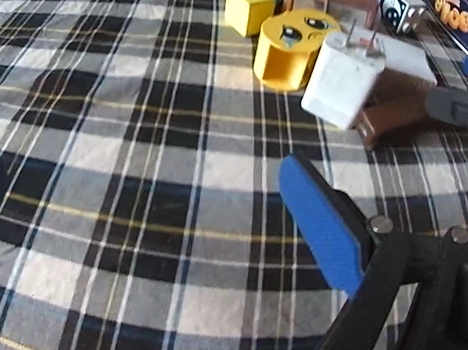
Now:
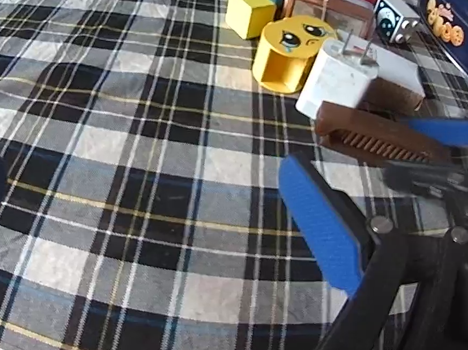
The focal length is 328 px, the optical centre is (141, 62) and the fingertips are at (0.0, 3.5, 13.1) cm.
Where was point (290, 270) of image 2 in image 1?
[297, 279]
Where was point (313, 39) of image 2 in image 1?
[315, 32]
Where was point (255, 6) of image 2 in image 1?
[253, 1]
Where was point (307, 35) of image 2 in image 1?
[309, 28]
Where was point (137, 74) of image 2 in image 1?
[132, 77]
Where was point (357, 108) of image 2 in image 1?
[366, 102]
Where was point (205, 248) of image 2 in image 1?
[204, 258]
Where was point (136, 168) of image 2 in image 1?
[131, 176]
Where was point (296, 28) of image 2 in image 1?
[297, 21]
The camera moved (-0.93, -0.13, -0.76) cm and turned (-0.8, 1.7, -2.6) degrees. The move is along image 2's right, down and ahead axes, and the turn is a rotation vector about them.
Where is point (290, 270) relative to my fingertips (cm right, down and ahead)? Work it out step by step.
Same point in image 1: (297, 279)
Lens distortion: too large to triangulate
Estimated depth ~ 11.6 cm
Right of the camera ~ 6.8 cm
Down from the camera ~ 9.5 cm
Offset = (right, down, depth) - fingertips = (6.8, 9.5, 11.6) - (0.0, 3.5, 13.1) = (6.8, 6.0, -1.5) cm
Between the fingers? no
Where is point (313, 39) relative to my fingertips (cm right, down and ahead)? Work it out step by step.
Same point in image 1: (315, 32)
Lens distortion: too large to triangulate
Estimated depth ~ 19.6 cm
Right of the camera ~ 11.4 cm
Down from the camera ~ -1.6 cm
Offset = (right, down, depth) - fingertips = (11.4, -1.6, 19.6) - (0.0, 3.5, 13.1) = (11.4, -5.1, 6.5) cm
Between the fingers? no
